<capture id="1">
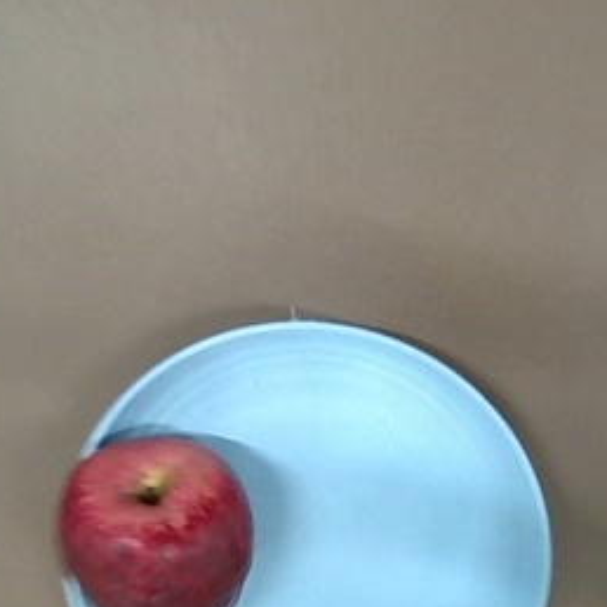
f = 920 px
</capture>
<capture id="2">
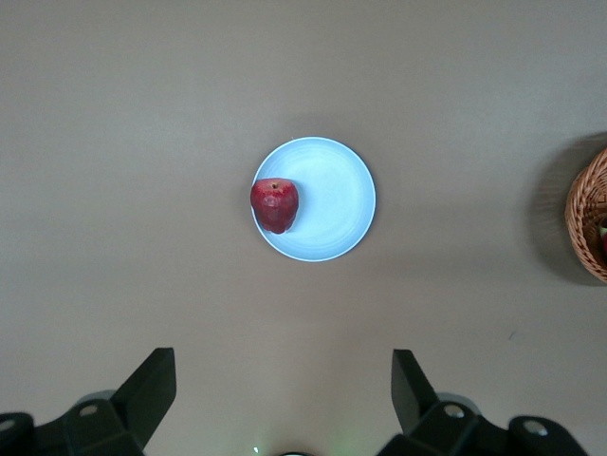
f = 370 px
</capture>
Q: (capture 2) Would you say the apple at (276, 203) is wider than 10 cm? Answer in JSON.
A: {"result": false}
